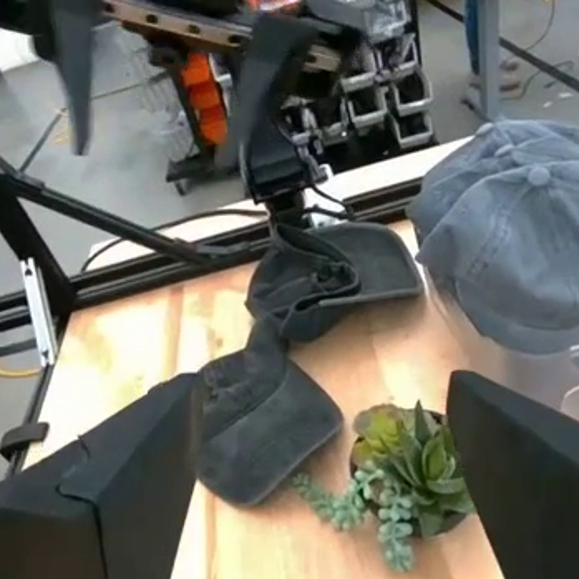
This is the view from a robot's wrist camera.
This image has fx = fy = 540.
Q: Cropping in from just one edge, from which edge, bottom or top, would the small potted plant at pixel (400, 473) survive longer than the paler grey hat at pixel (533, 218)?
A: top
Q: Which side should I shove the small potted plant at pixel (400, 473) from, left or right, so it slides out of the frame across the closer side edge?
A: left
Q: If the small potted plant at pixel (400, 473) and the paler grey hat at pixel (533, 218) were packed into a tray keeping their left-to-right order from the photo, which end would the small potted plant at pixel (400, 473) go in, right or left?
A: left
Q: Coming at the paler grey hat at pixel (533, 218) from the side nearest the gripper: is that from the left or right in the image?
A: left
